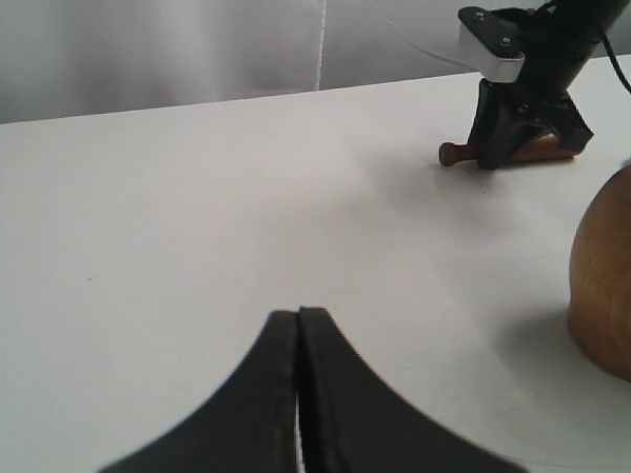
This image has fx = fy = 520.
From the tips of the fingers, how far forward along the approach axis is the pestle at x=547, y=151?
approximately 379 millimetres

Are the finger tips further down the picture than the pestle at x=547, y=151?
yes

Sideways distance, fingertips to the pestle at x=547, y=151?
right 235 millimetres

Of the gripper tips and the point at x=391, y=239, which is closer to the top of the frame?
the point at x=391, y=239

